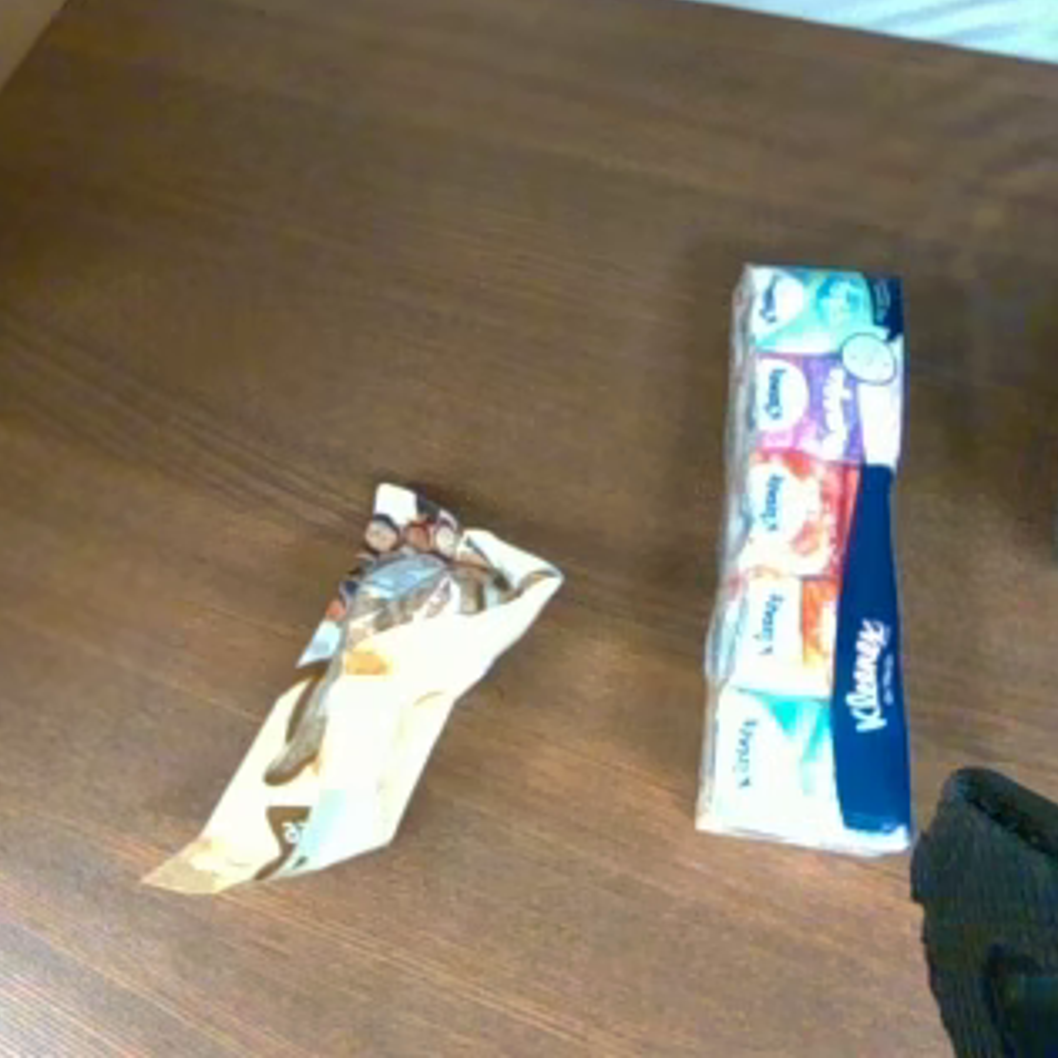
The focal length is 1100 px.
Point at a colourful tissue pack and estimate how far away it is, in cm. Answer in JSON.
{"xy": [811, 727], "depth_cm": 43.1}
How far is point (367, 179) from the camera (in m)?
0.669
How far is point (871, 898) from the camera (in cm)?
45.3
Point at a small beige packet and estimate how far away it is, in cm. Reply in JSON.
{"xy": [445, 592], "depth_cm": 48.0}
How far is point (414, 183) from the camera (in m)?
0.663
